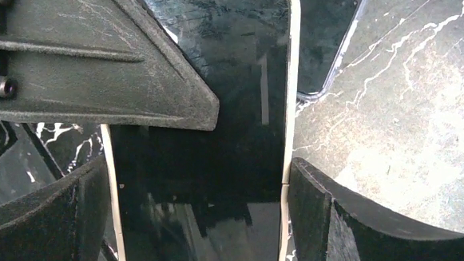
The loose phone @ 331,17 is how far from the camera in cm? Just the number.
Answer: 26.3
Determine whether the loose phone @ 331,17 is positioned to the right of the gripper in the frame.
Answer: Yes
